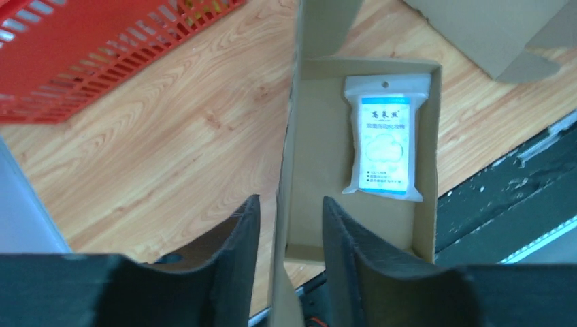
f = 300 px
Query: Which way must the camera pan, right or left, for the white packet at (x=385, y=97) to arrive at the middle of the frame?
Result: right
Query: To grab the white packet at (x=385, y=97), should the operator jog the gripper to the left or right, as seen in the camera image?
Result: right
